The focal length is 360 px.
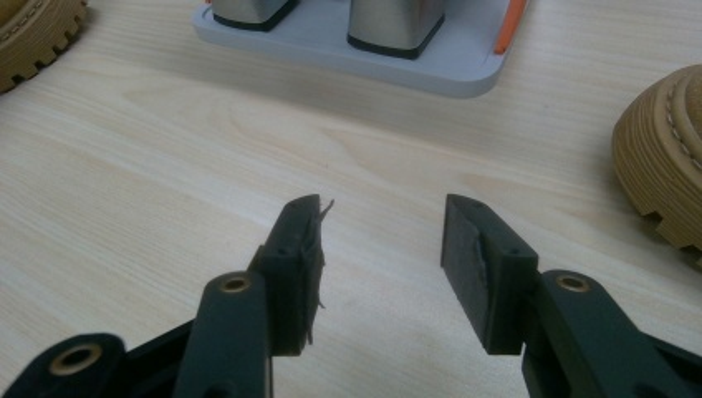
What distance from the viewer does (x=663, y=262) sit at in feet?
0.474

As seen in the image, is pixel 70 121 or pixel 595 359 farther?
pixel 70 121

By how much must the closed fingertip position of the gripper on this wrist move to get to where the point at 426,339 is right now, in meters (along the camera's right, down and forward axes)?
(0.021, 0.047, 0.029)

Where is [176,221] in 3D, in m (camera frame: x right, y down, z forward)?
(-0.092, 0.011, 0.190)

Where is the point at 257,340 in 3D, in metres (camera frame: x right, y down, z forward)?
(-0.014, 0.021, 0.055)

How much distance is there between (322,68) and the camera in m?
0.241

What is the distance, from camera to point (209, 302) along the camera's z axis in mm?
63

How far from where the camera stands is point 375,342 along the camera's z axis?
14.4cm

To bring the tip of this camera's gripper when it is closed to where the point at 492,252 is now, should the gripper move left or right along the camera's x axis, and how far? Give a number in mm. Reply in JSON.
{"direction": "right", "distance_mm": 21}

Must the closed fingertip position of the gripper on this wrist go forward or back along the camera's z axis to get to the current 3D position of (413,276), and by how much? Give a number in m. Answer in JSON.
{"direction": "forward", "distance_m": 0.044}

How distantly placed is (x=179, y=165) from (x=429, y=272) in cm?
15.5

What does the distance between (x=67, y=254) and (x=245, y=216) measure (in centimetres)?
9.7

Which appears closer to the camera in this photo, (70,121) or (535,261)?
(535,261)

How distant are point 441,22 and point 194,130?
0.567 ft

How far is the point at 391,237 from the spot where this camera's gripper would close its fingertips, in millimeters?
57

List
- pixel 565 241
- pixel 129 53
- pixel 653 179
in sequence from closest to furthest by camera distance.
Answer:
pixel 653 179, pixel 565 241, pixel 129 53

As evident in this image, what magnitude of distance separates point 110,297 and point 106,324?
0.013m

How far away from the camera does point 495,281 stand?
0.073m

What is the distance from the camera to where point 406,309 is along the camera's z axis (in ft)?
0.489

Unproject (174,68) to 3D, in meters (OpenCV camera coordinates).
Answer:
(-0.130, -0.098, 0.266)

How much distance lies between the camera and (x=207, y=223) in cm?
18.6

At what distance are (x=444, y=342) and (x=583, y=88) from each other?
6.48 inches

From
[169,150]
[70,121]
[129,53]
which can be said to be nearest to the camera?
[169,150]

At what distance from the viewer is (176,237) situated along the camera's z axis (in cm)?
18.4

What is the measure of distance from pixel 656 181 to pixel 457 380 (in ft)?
0.343

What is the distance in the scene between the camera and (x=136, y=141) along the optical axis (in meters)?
0.227

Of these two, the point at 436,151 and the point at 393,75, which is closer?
the point at 436,151
